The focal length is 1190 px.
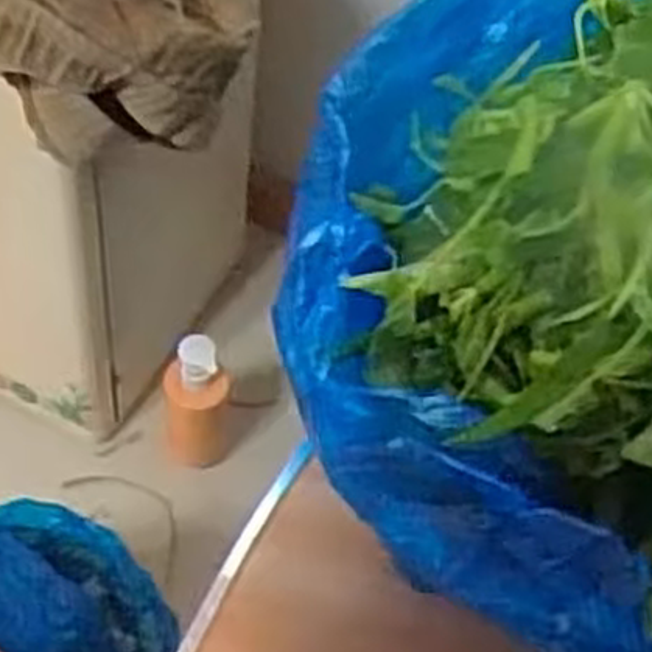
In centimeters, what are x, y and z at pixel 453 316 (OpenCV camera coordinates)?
(4.3, -0.3, 41.1)

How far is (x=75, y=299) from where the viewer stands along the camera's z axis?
3.425 feet

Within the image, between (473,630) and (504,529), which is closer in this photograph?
(504,529)

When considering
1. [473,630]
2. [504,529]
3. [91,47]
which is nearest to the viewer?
[504,529]

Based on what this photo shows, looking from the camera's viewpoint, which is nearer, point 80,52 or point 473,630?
point 473,630

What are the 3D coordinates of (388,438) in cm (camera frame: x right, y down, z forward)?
(1.9, 3.5, 37.8)

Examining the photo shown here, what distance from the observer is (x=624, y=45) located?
36.5 cm

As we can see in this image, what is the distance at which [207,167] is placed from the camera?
4.673 ft

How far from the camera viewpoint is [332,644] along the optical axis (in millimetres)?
432

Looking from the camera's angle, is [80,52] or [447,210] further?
[80,52]

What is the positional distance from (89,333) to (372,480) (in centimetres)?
72.8

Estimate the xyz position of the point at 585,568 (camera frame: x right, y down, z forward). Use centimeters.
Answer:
(7.5, 7.0, 35.6)

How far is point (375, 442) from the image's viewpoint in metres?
0.38

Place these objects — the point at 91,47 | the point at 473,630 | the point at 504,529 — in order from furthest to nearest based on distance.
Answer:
1. the point at 91,47
2. the point at 473,630
3. the point at 504,529

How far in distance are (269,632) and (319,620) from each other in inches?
0.73

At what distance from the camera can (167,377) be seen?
3.816 feet

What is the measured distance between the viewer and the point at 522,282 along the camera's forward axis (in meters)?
0.41

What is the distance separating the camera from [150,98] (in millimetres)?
808

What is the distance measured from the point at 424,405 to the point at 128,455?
3.078 ft

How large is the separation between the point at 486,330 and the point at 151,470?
0.90 m

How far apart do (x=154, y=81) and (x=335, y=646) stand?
0.47 m

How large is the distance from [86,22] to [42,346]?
454 millimetres

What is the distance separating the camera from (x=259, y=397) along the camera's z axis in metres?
1.31
